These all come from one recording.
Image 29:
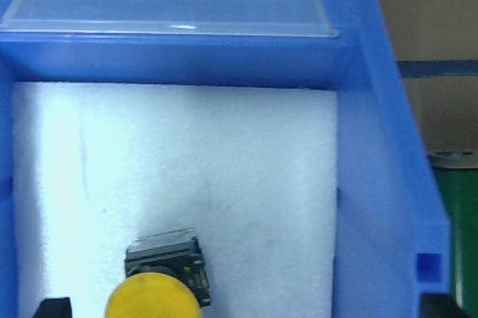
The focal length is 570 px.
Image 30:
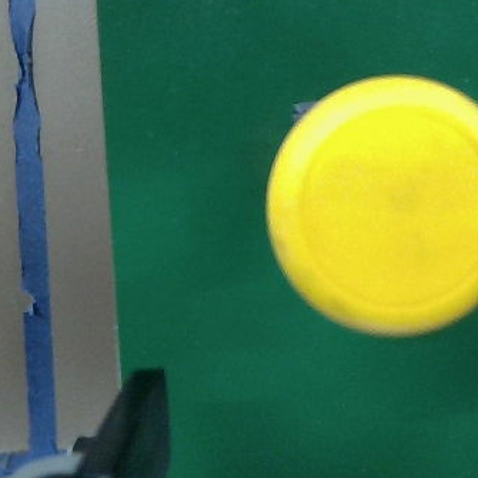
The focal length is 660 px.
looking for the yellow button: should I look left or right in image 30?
right
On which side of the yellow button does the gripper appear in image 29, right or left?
right
